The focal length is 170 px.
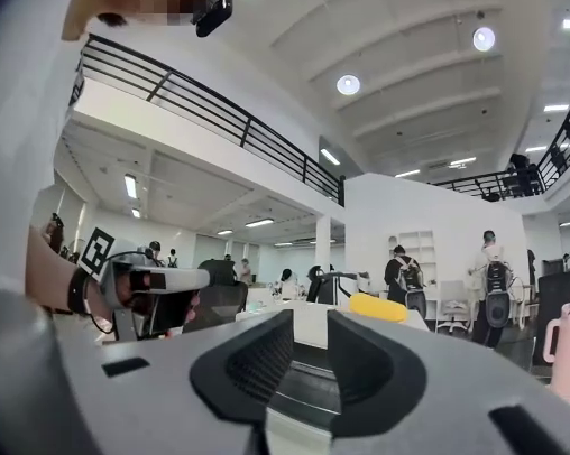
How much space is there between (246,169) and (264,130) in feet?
4.156

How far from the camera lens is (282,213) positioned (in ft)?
15.255

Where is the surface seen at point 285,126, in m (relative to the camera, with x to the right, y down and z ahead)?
(-0.038, -2.451, 3.734)

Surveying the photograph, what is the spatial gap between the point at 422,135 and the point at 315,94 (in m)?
4.032

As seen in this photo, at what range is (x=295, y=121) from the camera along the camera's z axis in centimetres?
393.4

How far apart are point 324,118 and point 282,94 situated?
64.21 inches

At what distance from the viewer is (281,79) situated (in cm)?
345.4

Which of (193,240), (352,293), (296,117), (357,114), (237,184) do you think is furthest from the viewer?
(193,240)

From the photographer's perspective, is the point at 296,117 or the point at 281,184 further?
the point at 296,117

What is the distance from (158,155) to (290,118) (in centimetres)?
303.8

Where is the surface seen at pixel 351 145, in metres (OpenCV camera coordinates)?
(2.362, -3.032, 5.454)

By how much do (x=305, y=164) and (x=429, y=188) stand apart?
2819 mm

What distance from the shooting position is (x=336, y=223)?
425.2 centimetres

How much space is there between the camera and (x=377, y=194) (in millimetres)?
3681

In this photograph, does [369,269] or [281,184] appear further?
[369,269]

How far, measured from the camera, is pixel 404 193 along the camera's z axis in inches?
124.32

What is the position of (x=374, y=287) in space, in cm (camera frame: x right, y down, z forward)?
(195.3, 135.3, 329.3)

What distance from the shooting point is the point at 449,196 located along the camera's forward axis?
242.8 cm

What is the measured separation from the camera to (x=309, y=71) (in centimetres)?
363.7

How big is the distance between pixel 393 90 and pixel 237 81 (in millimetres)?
4239

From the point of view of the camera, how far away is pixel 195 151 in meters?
2.006

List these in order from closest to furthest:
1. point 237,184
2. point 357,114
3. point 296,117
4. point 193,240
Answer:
1. point 237,184
2. point 296,117
3. point 357,114
4. point 193,240

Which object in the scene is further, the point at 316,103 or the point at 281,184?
the point at 316,103
